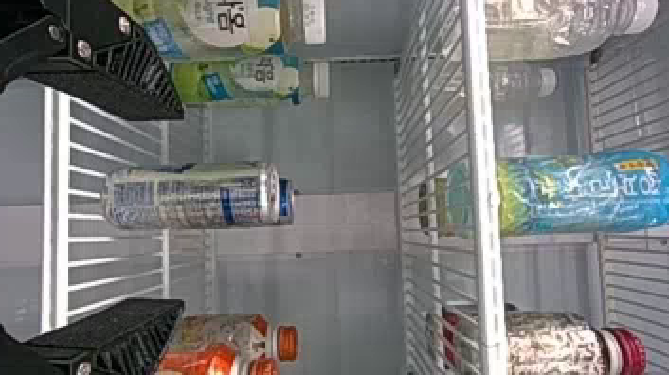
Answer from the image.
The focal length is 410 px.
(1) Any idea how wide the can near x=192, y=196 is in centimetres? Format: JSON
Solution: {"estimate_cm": 5.0}
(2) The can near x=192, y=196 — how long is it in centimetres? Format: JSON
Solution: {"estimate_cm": 13.6}
